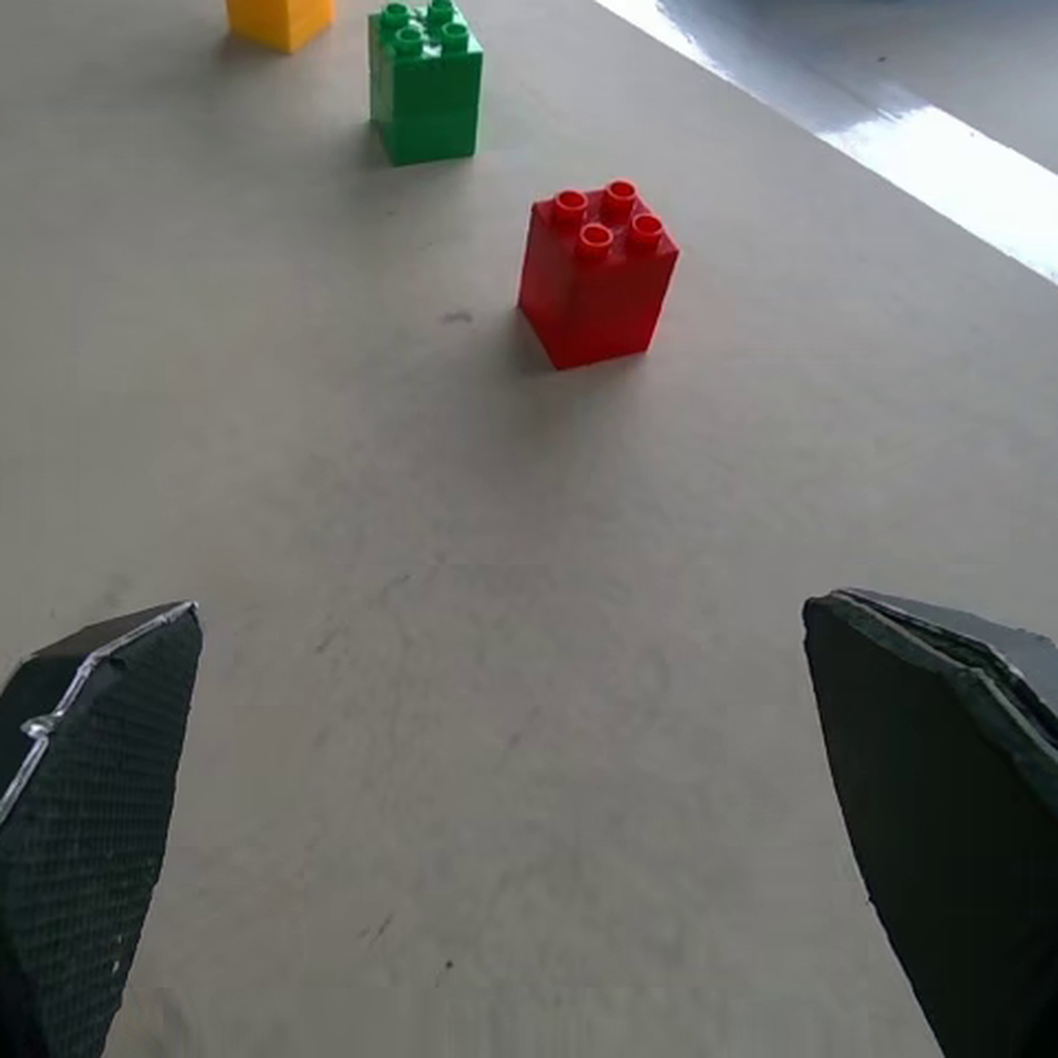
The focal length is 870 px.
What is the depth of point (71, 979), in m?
0.067
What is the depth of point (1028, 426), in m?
0.233
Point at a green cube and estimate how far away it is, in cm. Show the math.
Position in the image: (424, 49)
Opposite edges: (372, 84), (480, 80)
Apparent size = √((480 − 372)² + (84 − 80)²) = 108 px
Real size ≈ 3.7 cm
Depth = focal length × real size / apparent size = 870 × 3.7 / 108 = 29.8 cm
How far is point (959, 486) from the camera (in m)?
0.222
